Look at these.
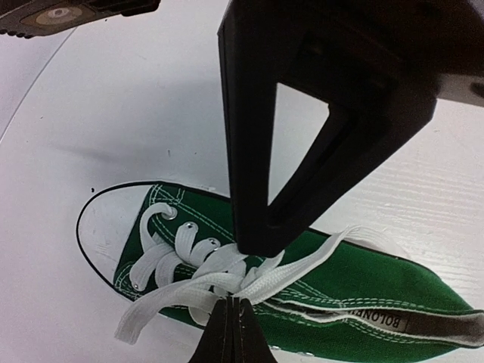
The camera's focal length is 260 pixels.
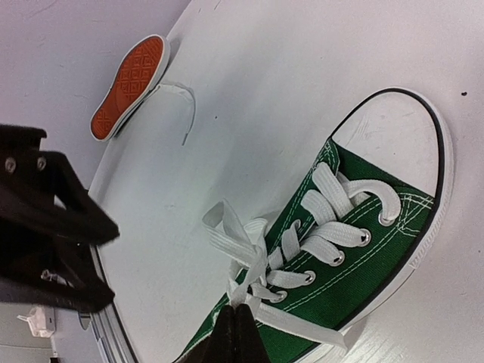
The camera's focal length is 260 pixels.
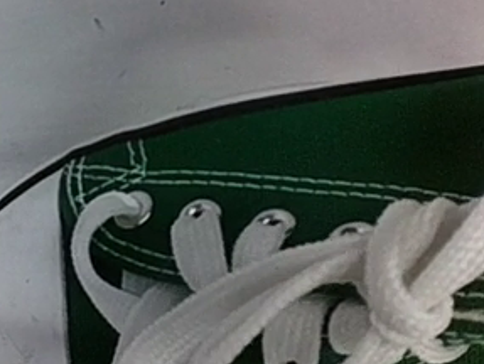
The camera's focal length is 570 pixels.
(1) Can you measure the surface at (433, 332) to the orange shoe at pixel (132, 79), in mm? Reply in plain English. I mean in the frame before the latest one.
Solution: From the surface at (433, 332) to the orange shoe at pixel (132, 79) it is 541 mm.
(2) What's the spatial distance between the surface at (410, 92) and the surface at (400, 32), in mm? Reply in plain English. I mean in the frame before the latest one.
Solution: Straight-line distance, the surface at (410, 92) to the surface at (400, 32): 96 mm.
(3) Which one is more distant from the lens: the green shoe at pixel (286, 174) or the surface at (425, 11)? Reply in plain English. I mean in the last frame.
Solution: Between the green shoe at pixel (286, 174) and the surface at (425, 11), the object deeper in the scene is the surface at (425, 11).
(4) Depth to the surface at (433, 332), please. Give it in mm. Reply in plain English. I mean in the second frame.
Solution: The depth of the surface at (433, 332) is 107 mm.
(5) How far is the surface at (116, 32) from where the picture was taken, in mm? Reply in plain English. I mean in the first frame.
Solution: The surface at (116, 32) sits 324 mm from the camera.
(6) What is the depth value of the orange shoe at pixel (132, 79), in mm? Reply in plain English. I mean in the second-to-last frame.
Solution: From where the picture was taken, the orange shoe at pixel (132, 79) is about 443 mm away.
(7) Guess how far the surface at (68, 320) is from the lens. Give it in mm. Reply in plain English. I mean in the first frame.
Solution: From where the picture was taken, the surface at (68, 320) is about 169 mm away.
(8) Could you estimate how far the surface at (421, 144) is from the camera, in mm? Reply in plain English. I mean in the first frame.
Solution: Along the camera's viewing axis, the surface at (421, 144) is 177 mm out.
